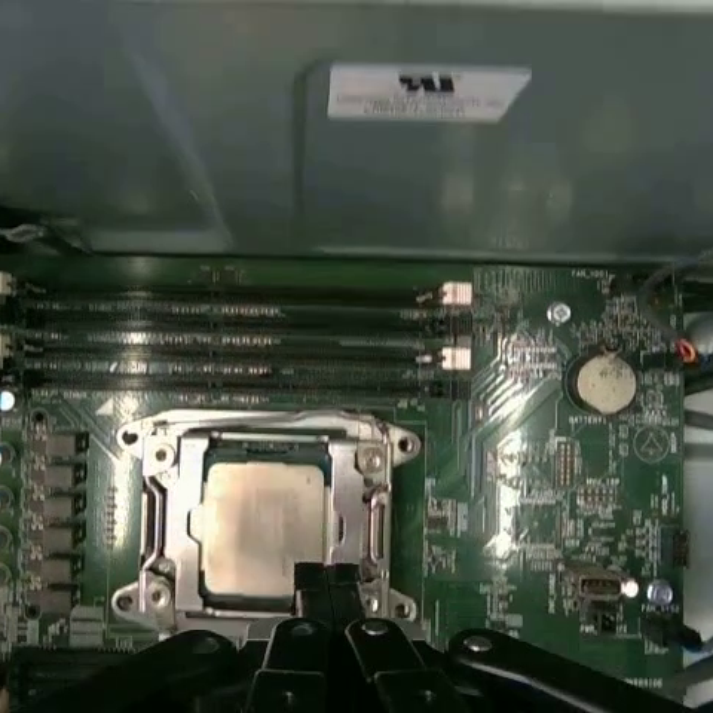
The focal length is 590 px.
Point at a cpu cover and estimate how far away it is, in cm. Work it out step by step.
Position in the image: (265, 435)
Endpoints: (141, 523), (389, 525)
Size in pixels = √((389 - 141)² + (525 - 523)²) = 248 px
Real size ≈ 8.2 cm
Distance from the camera = focal length × real size / size in pixels = 590 × 8.2 / 248 = 19.5 cm
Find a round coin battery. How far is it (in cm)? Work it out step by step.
Position in the image: (605, 382)
Endpoints: (583, 361), (628, 406)
Size in pixels = √((628 - 583)² + (406 - 361)²) = 64 px
Real size ≈ 2.1 cm
Distance from the camera = focal length × real size / size in pixels = 590 × 2.1 / 64 = 19.4 cm
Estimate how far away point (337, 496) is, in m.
0.192
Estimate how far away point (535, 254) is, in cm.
19.6
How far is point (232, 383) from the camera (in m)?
0.200
